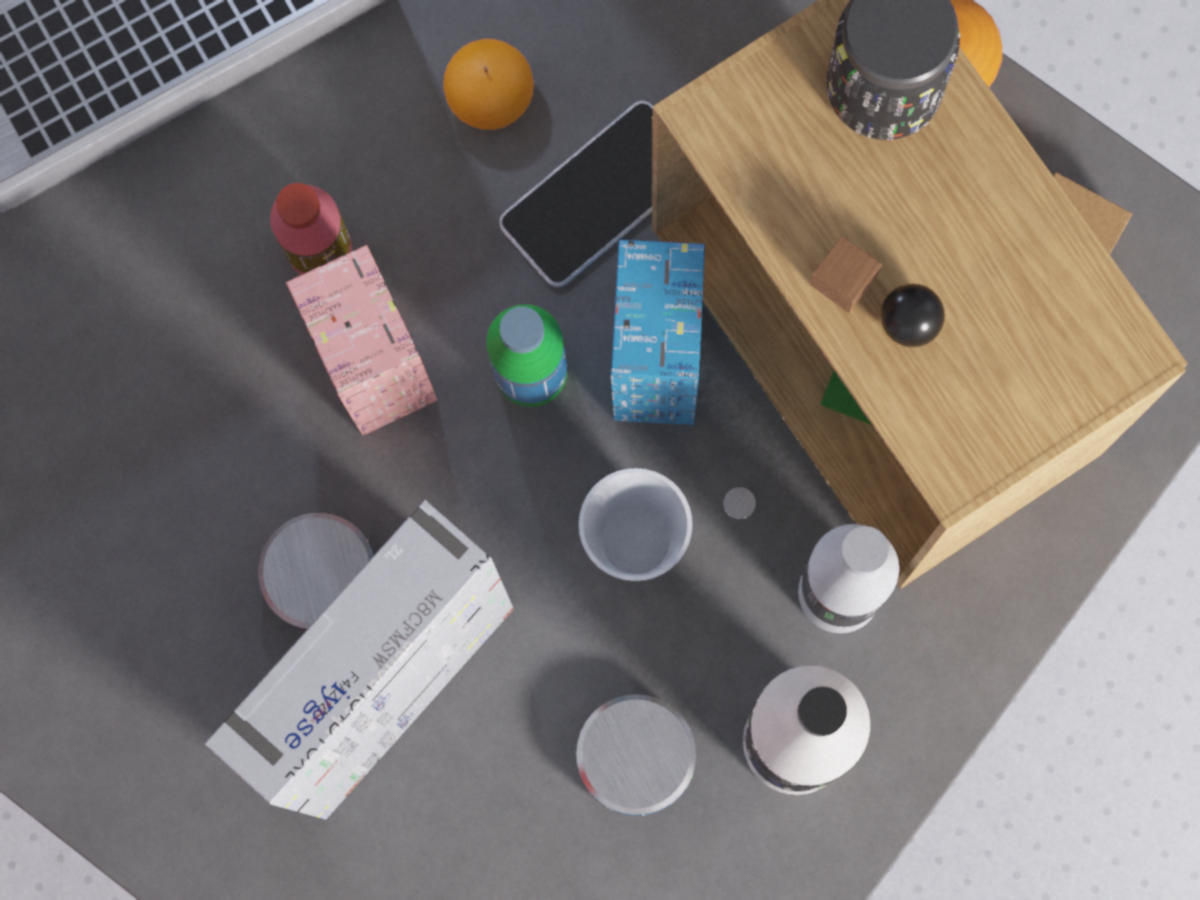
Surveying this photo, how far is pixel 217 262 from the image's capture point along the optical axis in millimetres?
1972

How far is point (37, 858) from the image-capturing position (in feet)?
8.844

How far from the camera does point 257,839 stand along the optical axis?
6.226ft

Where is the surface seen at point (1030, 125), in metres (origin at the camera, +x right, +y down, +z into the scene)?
(0.324, -0.244, 1.979)

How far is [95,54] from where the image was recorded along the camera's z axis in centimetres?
198.8

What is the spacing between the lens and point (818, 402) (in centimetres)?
194.0

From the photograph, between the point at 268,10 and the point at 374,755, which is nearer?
the point at 374,755

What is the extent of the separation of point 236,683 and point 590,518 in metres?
0.289

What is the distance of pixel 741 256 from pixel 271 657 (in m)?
0.456

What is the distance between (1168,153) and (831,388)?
101.0 centimetres

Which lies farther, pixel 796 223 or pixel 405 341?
pixel 405 341

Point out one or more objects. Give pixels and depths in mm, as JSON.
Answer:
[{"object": "bottle", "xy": [527, 355], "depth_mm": 1826}, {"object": "box", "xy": [362, 340], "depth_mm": 1799}]

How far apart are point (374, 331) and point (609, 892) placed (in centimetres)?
43.9

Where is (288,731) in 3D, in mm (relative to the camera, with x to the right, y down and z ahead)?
(-193, 174, 1626)

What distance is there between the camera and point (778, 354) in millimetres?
1946

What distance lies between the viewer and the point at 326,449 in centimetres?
194.6

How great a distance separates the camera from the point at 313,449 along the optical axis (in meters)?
1.946
